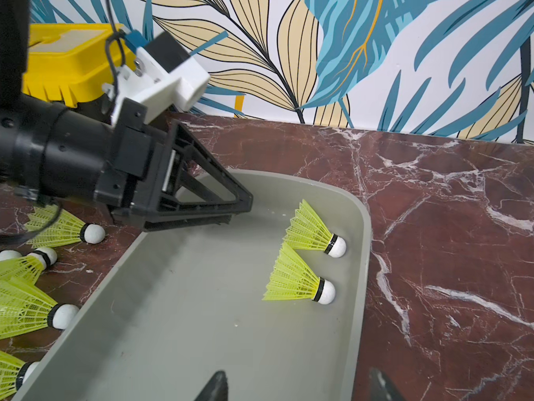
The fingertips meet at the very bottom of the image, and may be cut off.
[INFO] fingertip-to-small neon yellow-green plastic shuttlecock at (x=293, y=280) lateral offset: left: 0.5 cm
[INFO] depth reading for the small neon yellow-green plastic shuttlecock at (x=293, y=280): 28.8 cm
